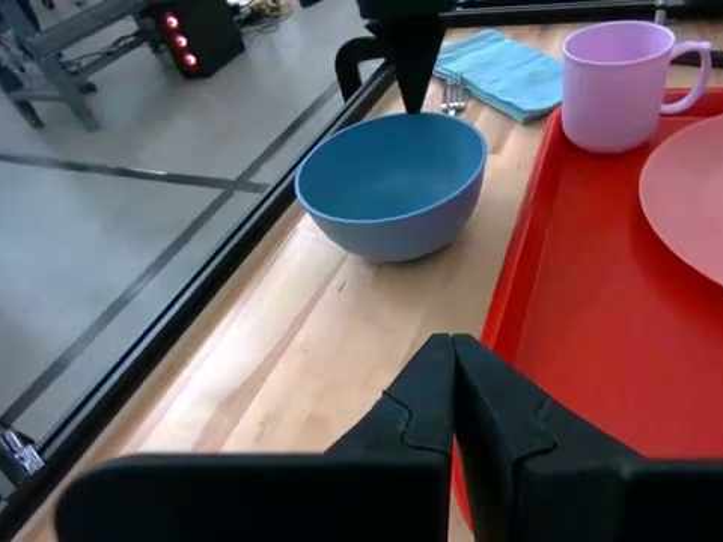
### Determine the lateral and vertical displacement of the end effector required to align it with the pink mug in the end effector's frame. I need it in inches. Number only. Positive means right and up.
[+6.7, +2.0]

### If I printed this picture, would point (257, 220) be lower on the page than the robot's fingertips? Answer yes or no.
no

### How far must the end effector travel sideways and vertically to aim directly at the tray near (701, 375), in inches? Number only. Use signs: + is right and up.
[+6.3, -3.9]

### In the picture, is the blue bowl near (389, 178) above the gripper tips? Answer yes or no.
yes

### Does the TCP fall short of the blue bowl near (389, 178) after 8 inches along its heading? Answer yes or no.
yes

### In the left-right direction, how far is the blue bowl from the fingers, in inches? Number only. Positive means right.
-1.3

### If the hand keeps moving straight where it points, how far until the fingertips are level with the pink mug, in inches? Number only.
13.2

